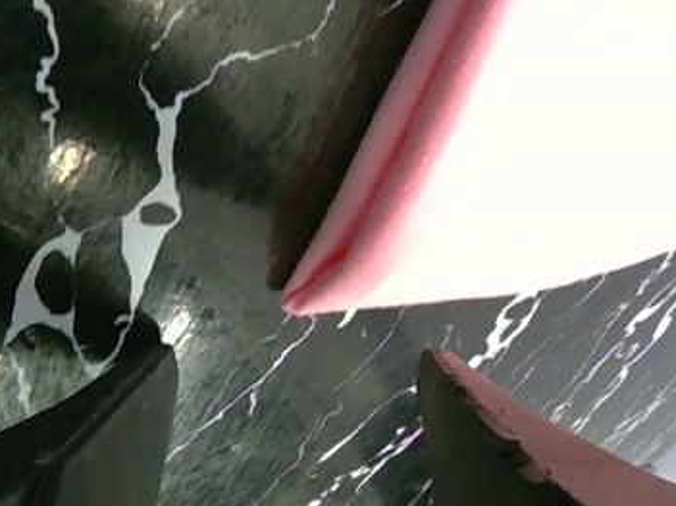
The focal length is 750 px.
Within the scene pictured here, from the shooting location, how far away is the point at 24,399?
13.2 cm

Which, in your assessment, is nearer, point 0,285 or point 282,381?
point 0,285

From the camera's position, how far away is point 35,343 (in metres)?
0.12

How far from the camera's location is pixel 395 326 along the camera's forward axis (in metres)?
0.20

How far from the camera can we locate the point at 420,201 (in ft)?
0.47

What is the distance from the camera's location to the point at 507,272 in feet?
0.63

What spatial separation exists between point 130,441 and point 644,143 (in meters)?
0.15

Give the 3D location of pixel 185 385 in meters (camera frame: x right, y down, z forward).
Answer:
(-0.033, 0.029, 0.161)

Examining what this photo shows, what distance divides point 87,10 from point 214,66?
2.3 cm

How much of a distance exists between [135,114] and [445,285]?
0.09 m

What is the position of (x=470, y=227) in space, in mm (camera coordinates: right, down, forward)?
(28, -5, 162)

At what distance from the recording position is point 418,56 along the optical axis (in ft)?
0.42

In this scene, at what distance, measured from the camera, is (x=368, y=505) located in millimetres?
292

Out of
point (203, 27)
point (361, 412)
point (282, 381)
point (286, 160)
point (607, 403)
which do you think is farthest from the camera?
point (607, 403)

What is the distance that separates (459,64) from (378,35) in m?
0.01

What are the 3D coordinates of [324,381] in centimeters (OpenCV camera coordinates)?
(-0.4, 3.4, 20.0)

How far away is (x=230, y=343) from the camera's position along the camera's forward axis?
0.529 ft

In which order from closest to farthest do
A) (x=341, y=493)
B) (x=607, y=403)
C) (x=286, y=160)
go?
(x=286, y=160), (x=341, y=493), (x=607, y=403)

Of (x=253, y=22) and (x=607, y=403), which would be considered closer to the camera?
(x=253, y=22)

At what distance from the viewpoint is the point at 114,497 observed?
109 millimetres

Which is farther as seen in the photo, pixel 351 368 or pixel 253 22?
pixel 351 368

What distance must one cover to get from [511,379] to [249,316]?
0.541ft

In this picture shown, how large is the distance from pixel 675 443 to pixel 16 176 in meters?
0.76
